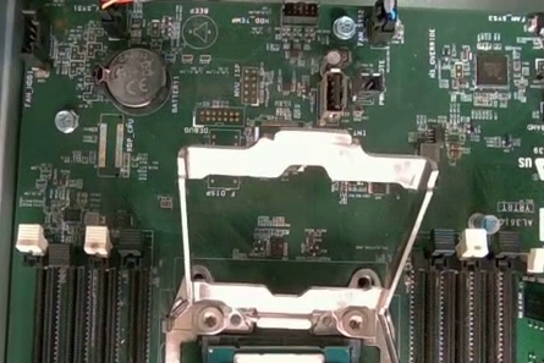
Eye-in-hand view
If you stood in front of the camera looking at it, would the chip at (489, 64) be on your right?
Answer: No.
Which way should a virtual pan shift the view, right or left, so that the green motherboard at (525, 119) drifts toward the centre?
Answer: Right.
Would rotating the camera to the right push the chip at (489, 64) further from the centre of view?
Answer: No.
